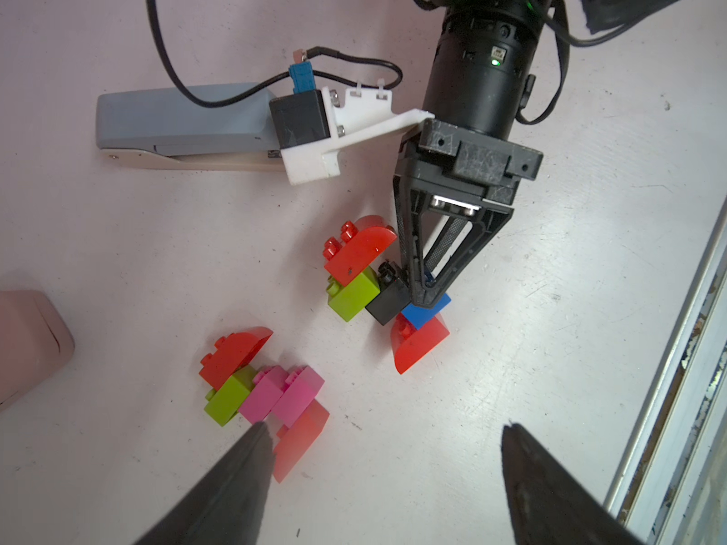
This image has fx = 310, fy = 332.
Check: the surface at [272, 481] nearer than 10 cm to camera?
Nope.
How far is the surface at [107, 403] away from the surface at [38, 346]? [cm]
Somewhere around 6.4 cm.
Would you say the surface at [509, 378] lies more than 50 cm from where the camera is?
Nope.
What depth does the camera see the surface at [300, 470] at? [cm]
Depth: 25.9 cm.
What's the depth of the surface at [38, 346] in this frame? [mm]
Maybe 247 mm.
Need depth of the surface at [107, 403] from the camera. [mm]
Roughly 271 mm.
